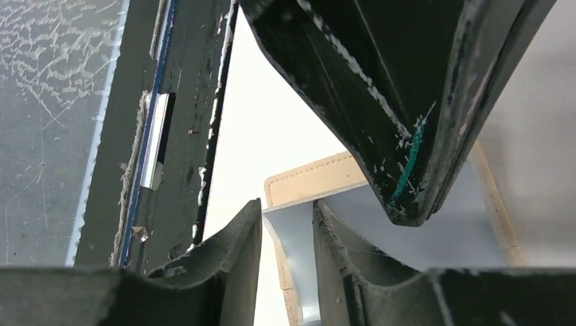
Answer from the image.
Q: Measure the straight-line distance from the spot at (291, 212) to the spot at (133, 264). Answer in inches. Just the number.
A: 5.0
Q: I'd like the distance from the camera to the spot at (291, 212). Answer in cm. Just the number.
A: 17.8
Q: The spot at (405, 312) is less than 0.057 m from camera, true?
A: yes
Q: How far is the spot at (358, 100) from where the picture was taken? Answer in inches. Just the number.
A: 3.9
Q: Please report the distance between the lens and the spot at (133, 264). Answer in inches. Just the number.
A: 9.1
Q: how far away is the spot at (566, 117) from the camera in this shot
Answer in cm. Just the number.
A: 13.3
